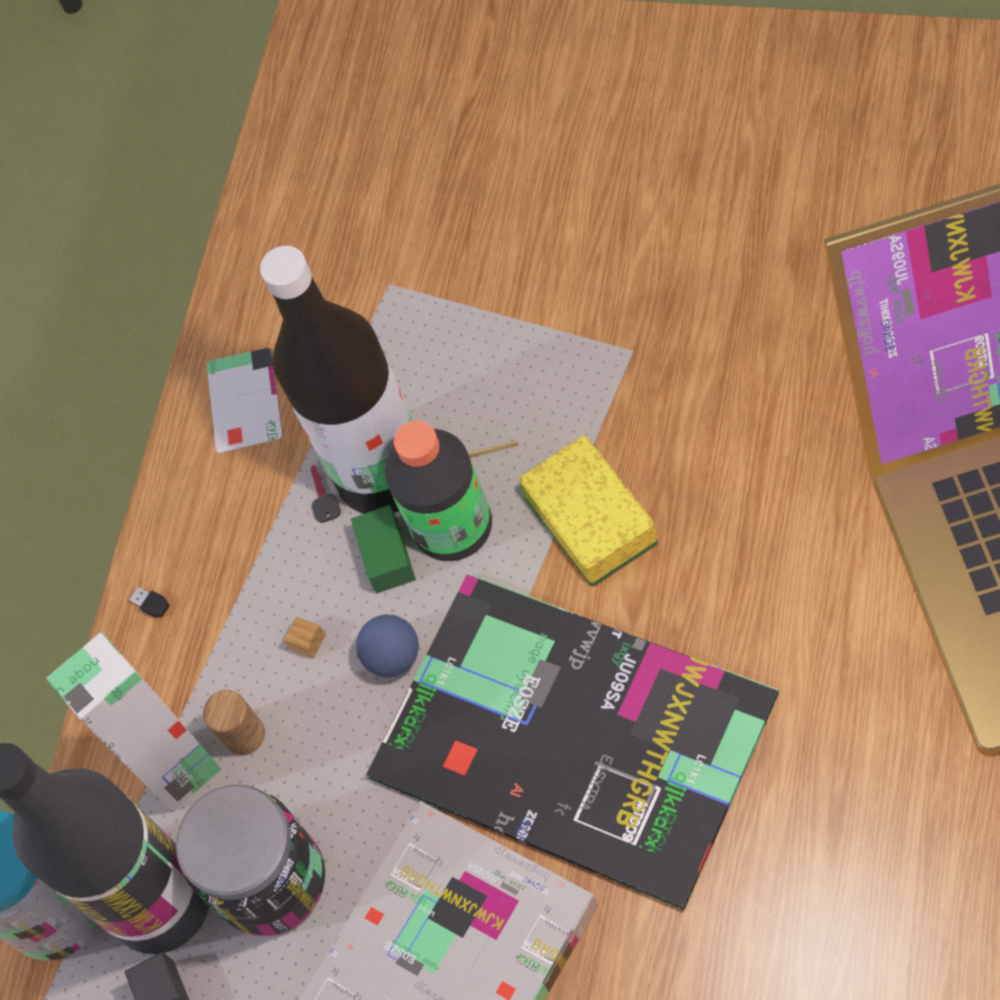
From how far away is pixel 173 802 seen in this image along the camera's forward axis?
1.533 meters

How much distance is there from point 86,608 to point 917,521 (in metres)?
1.257

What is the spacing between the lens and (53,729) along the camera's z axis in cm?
243.7

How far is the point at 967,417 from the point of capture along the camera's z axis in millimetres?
1535

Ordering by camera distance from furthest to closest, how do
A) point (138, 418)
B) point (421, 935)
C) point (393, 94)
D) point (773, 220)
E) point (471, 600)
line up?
point (138, 418)
point (393, 94)
point (773, 220)
point (471, 600)
point (421, 935)

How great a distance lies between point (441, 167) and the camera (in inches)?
69.18

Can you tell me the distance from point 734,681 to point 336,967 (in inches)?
13.55

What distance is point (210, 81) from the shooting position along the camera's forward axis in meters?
2.819

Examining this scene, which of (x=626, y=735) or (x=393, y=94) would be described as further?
(x=393, y=94)

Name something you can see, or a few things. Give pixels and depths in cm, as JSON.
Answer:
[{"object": "ball", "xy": [387, 645], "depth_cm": 152.4}]

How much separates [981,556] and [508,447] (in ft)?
1.205

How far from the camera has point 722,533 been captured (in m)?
1.568

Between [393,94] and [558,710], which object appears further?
[393,94]

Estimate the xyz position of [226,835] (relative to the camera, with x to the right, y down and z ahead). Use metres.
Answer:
(-0.184, 0.226, 1.418)

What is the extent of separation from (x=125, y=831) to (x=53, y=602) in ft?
3.961

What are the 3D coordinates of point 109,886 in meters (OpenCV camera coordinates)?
(-0.252, 0.250, 1.360)

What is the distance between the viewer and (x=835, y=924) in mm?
1427

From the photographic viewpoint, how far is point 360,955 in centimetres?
144.5
